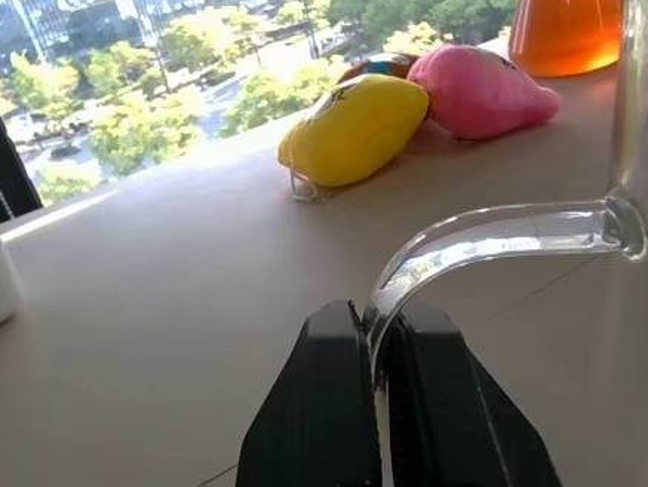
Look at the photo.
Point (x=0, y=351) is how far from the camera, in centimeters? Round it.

Approximately 28 cm.

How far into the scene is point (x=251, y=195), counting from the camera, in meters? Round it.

Approximately 0.38 m.

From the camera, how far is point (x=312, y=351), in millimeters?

Approximately 79 mm.

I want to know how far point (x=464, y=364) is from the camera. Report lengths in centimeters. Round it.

Approximately 7 cm.

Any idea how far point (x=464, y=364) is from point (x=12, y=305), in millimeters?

Approximately 288 mm.

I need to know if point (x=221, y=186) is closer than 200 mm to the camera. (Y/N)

N.

